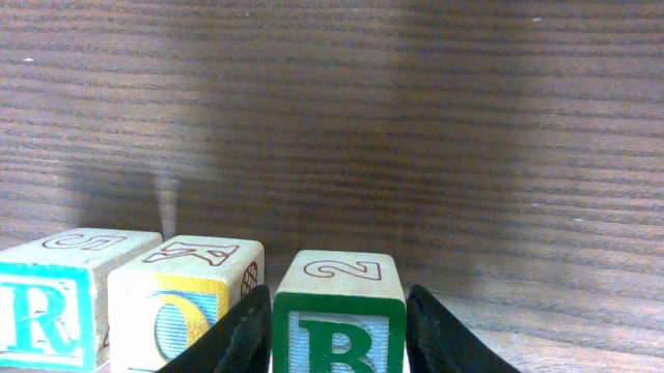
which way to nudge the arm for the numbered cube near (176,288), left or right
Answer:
left
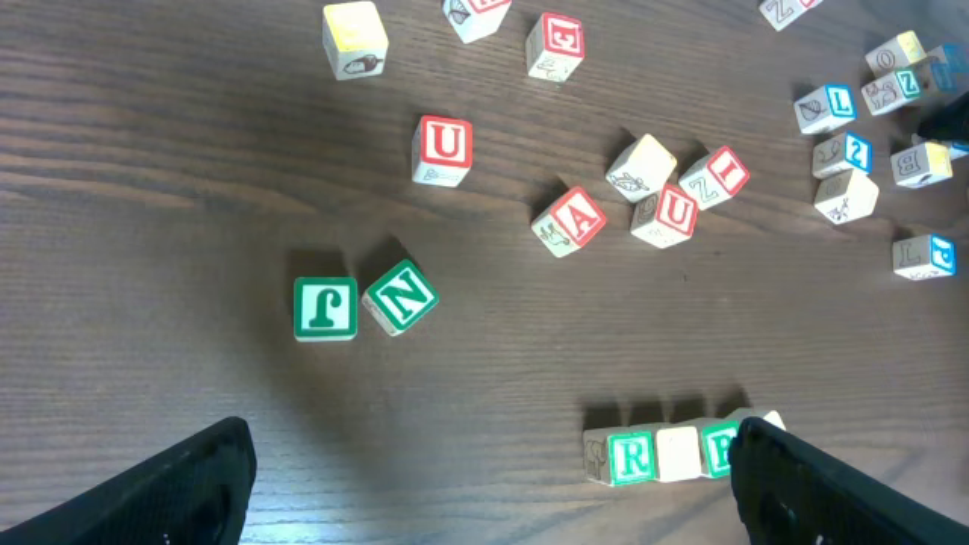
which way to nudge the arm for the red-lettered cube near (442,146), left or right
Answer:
left
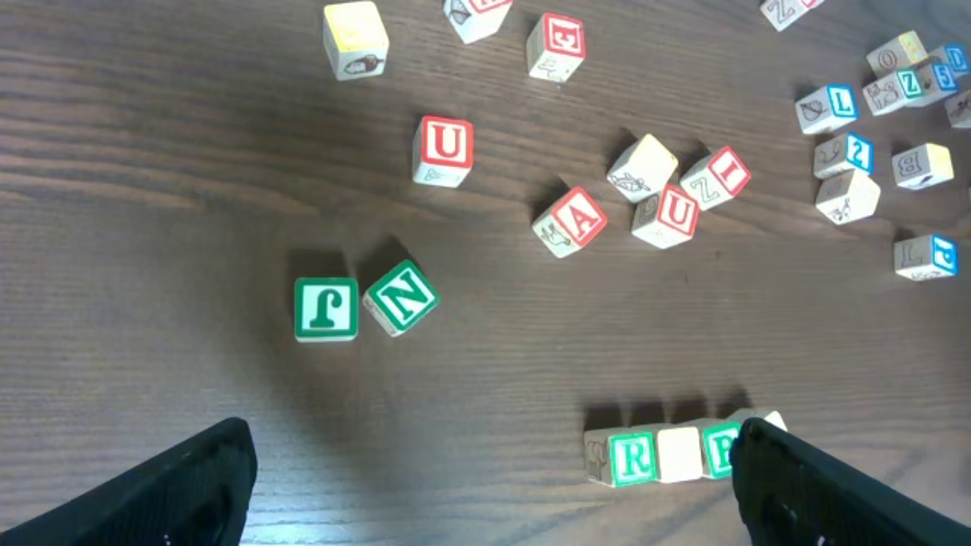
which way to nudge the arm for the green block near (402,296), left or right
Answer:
left
